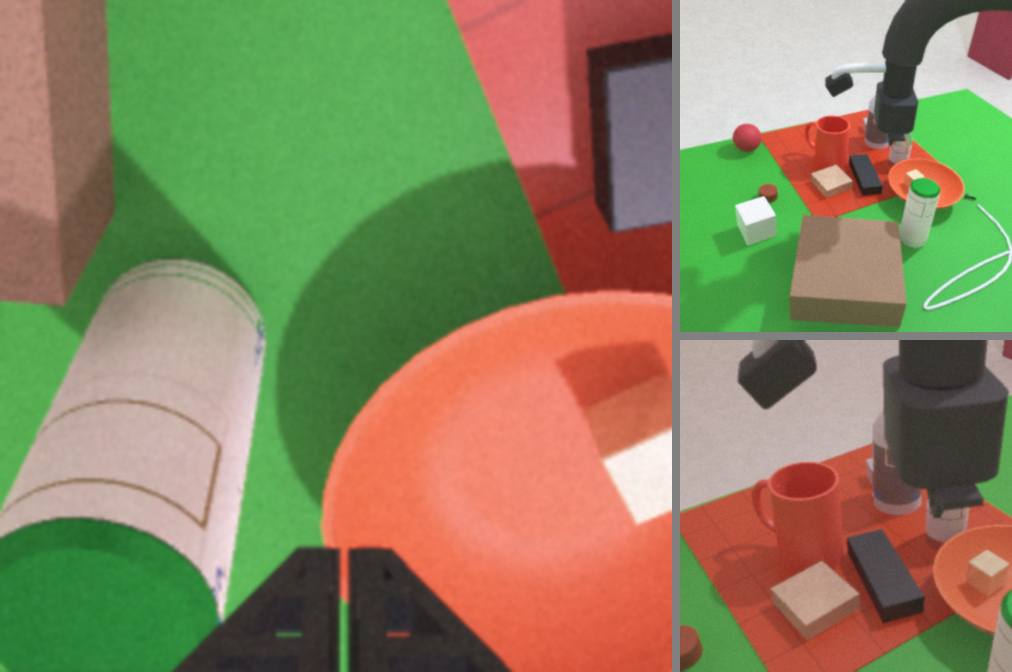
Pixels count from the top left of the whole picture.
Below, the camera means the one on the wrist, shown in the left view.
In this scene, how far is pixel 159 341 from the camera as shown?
25.9 centimetres

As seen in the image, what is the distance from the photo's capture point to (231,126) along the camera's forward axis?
0.953 ft

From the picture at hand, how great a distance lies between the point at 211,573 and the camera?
20.5cm

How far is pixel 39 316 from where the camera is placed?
320 mm

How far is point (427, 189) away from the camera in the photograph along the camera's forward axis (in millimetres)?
298
